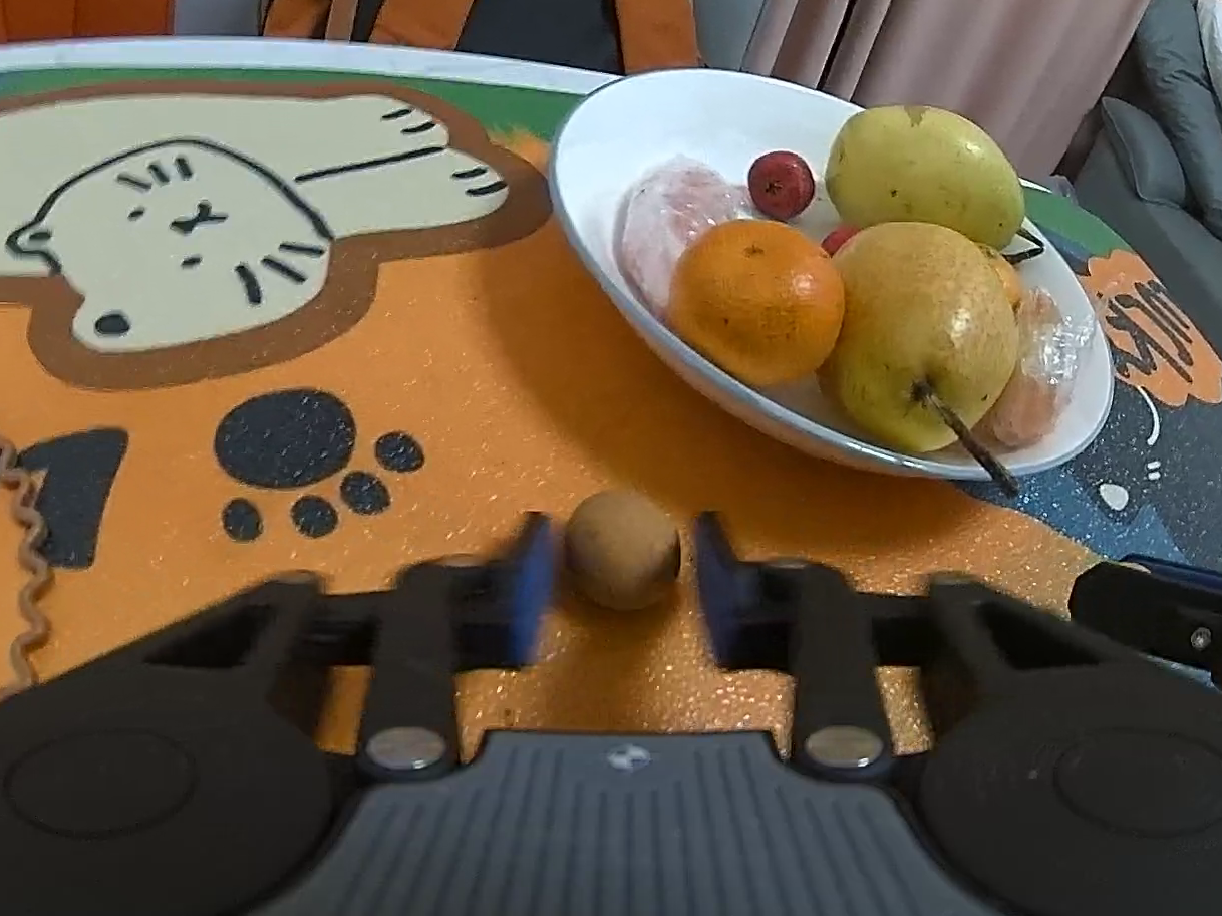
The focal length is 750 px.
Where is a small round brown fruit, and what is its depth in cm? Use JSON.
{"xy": [781, 179], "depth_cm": 27.1}
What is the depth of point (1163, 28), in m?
1.448
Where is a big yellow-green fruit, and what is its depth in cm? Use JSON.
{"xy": [909, 161], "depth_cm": 24.6}
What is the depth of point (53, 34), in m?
0.609
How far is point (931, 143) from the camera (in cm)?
24.4
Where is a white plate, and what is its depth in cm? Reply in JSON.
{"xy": [724, 119], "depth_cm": 28.6}
